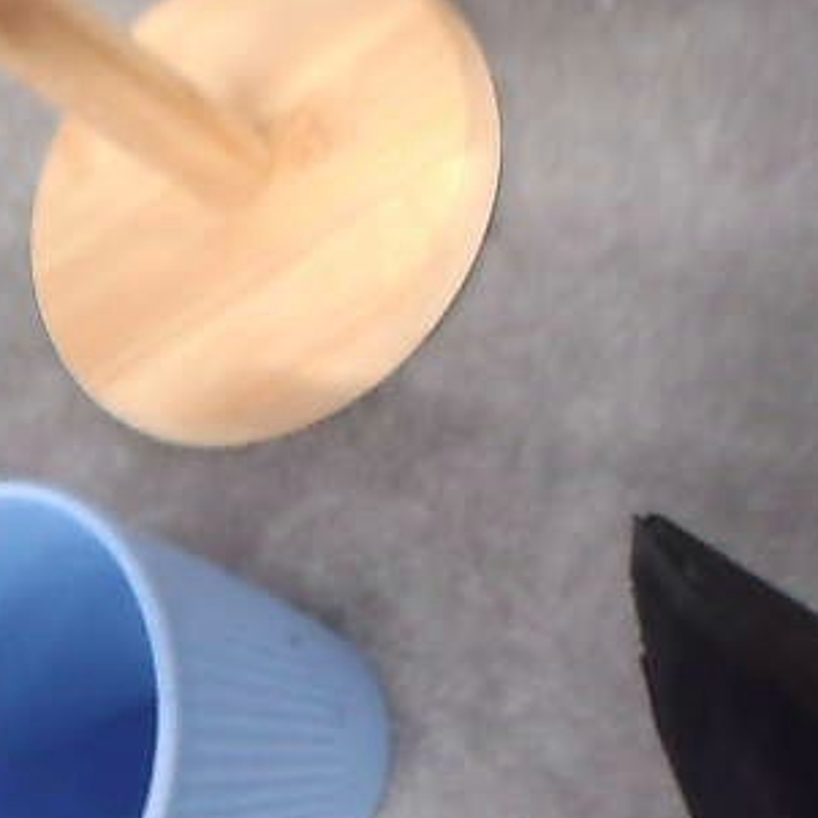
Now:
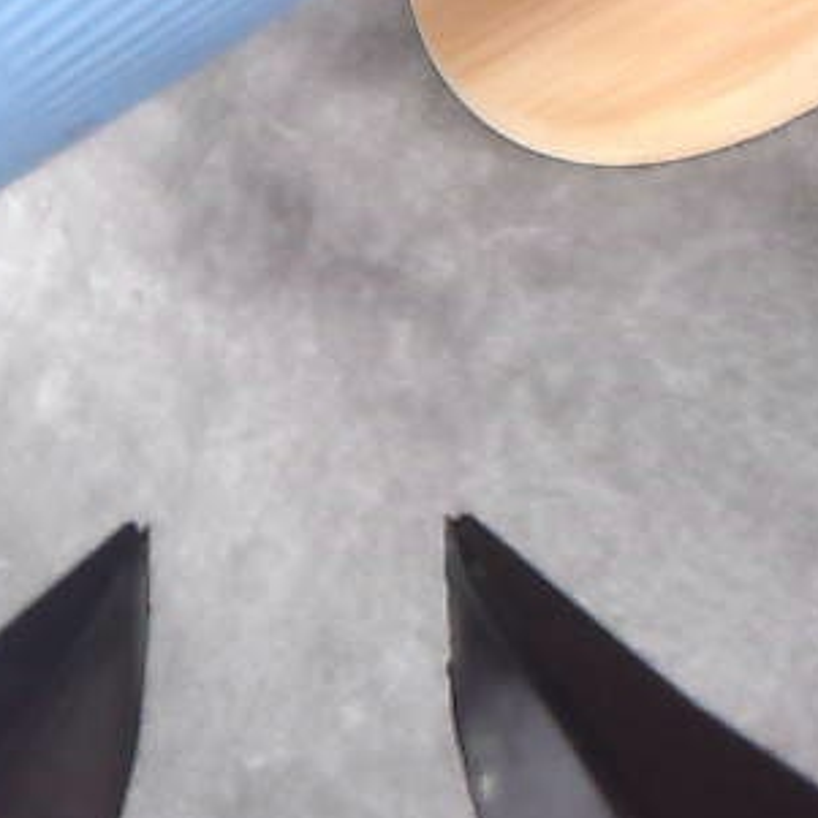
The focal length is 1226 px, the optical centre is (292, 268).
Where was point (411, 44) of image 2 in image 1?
[46, 357]
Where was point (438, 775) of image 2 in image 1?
out of view
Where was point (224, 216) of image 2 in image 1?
out of view
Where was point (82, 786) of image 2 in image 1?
on the gripper
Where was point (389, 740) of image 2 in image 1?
out of view
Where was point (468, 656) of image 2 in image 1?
on the gripper
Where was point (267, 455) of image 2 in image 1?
out of view
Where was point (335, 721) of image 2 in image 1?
out of view
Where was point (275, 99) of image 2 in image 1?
out of view
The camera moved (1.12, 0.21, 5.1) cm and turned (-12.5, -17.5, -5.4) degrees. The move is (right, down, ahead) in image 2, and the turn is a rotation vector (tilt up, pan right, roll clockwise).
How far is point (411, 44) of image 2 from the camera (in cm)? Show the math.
In image 1: (46, 357)
Lens distortion: small
With the camera's turn undone = (46, 357) rotated by (12.5, 17.5, 5.4) degrees = (430, 81)
Parallax in y = 81 − 44 = 37 px
Pixels from centre = 81 − 268 = -187 px
Depth = (focal length × move down − pixels from centre × move ahead) / parallax = (1226 × 0.21 − (-187) × 5.1) / 37 = (257.46 − (-953.7)) / 37 = 1211.16 / 37 = 32.7 cm
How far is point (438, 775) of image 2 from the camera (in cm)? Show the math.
In image 1: out of view, so can't triangulate
Depth by eye ≈ 26.8 cm
